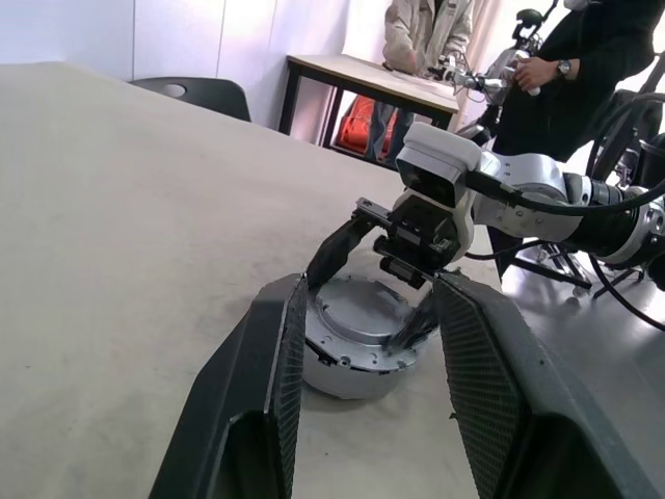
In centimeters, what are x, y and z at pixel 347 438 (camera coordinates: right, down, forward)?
(0.7, 9.8, 21.5)

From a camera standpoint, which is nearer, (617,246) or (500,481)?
(500,481)

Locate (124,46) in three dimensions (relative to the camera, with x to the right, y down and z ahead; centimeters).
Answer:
(-42.6, -41.6, 81.8)

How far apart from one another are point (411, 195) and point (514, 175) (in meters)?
0.079

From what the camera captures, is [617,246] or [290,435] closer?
[290,435]

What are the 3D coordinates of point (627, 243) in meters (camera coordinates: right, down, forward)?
(0.223, -0.006, 0.311)

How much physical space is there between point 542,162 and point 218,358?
29.8cm

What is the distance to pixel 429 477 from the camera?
0.674ft

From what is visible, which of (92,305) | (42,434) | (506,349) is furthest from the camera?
(92,305)

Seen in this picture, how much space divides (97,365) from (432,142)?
226 mm

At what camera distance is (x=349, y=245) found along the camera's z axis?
0.969 ft

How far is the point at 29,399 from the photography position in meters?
0.192

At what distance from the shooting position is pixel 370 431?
0.728 ft

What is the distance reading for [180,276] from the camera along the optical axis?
302mm

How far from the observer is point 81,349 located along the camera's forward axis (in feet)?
0.736

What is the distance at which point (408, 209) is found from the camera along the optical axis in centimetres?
28.3

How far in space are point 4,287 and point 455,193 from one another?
284 mm

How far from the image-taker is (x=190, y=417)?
0.199 ft

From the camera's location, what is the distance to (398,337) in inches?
10.16

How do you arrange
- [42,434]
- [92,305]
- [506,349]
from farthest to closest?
[92,305]
[42,434]
[506,349]

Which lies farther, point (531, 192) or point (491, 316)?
point (531, 192)

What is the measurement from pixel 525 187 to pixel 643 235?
10.7 cm

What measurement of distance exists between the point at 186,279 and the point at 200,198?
0.464 feet
